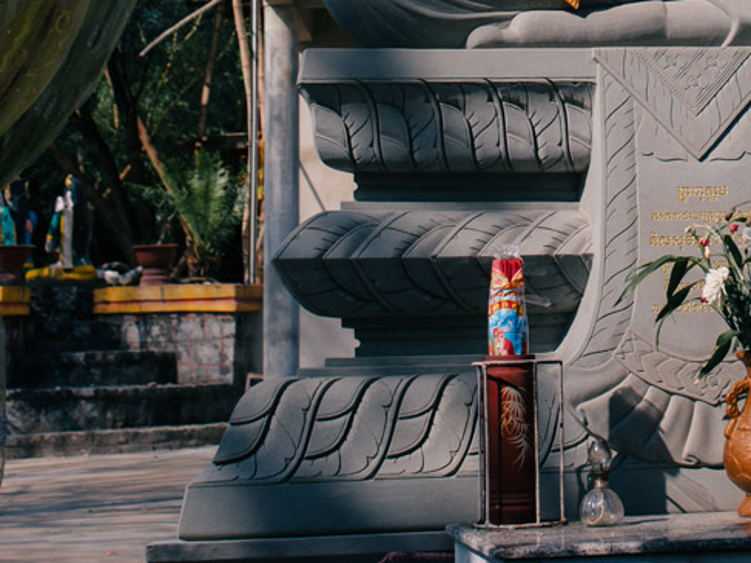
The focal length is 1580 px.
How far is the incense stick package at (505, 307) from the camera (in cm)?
314.1
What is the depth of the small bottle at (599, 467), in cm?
297.5
